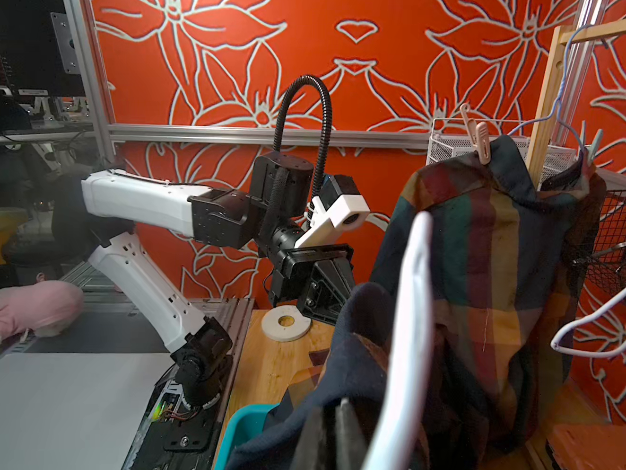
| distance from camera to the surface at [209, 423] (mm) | 560 |
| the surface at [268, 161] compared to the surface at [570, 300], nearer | surface at [268, 161] |
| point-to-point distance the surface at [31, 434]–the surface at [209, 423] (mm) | 289 |
